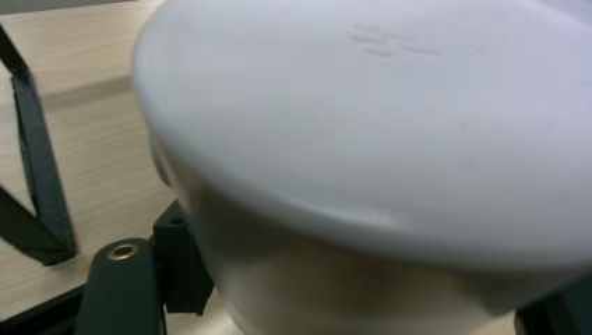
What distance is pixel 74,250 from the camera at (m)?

It's about 0.131 m away.

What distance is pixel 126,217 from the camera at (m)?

It's about 0.149 m away.

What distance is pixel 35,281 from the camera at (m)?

It's about 0.126 m away.

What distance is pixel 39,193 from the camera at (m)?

It's about 0.151 m away.

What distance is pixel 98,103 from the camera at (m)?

It's about 0.198 m away.

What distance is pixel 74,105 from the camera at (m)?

It's about 0.195 m away.

